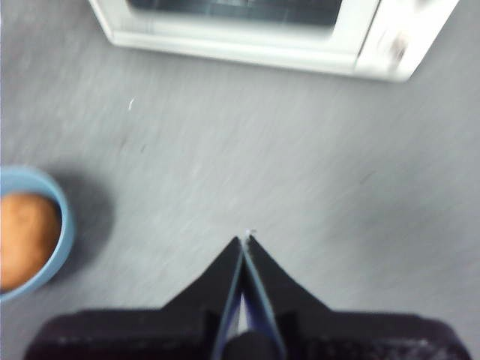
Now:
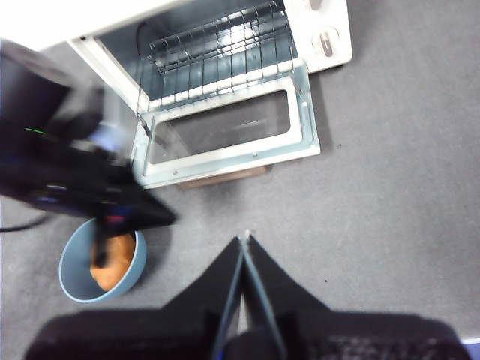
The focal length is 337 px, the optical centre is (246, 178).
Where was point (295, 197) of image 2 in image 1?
[291, 227]
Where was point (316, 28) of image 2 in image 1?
[397, 25]
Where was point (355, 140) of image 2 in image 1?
[380, 179]
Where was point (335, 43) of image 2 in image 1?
[406, 52]
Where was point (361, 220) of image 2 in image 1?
[363, 286]
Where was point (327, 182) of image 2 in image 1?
[335, 222]
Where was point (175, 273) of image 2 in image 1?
[106, 280]
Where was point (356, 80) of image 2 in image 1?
[398, 102]
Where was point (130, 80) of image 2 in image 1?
out of view
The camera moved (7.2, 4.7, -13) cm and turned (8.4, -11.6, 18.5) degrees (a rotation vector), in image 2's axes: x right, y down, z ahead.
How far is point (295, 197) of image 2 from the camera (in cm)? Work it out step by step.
Match in image 1: (291, 227)
Lens distortion: small
Corrected for the turn = (291, 227) rotated by (-8.4, 11.6, -18.5) degrees = (388, 252)
Parallax in x = 388 − 295 = 93 px
Pixels from centre = 388 − 246 = 142 px
Depth = (focal length × move right − pixels from centre × move ahead) / parallax = (337 × 7.2 − 142 × (-13)) / 93 = (2426.4 − (-1846)) / 93 = 4272.4 / 93 = 45.9 cm
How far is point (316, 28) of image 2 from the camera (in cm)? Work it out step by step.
Match in image 1: (397, 25)
Lens distortion: small
Corrected for the turn = (397, 25) rotated by (-8.4, 11.6, -18.5) degrees = (420, 17)
Parallax in x = 420 − 316 = 104 px
Pixels from centre = 420 − 246 = 174 px
Depth = (focal length × move right − pixels from centre × move ahead) / parallax = (337 × 7.2 − 174 × (-13)) / 104 = (2426.4 − (-2262)) / 104 = 4688.4 / 104 = 45.1 cm
